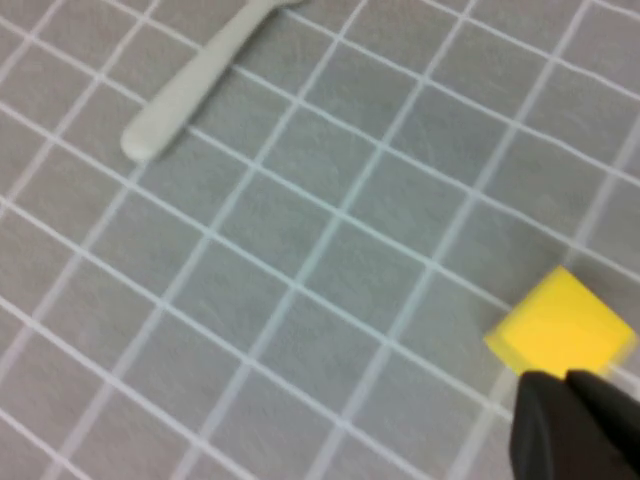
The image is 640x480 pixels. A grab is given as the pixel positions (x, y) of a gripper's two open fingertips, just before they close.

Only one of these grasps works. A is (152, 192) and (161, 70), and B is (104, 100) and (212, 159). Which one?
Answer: B

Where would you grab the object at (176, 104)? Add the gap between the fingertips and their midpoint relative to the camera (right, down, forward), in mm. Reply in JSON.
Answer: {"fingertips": [[134, 103], [195, 135]], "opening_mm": 38, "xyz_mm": [-75, -69, 303]}

